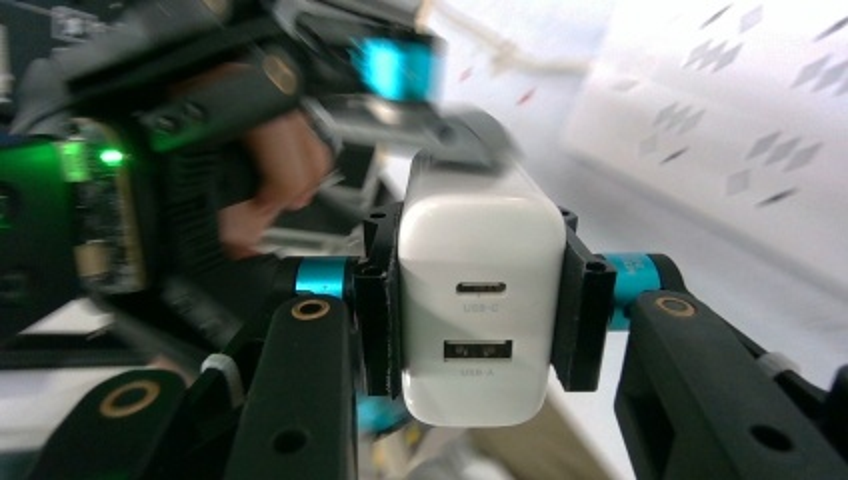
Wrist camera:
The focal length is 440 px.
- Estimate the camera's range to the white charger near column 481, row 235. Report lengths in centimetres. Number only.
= 8.0
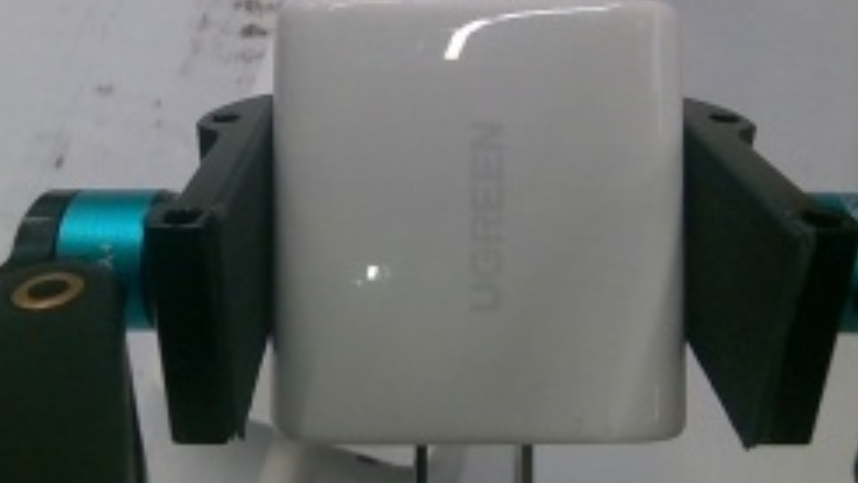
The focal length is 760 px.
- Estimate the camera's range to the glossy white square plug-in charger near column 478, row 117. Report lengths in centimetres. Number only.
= 7.7
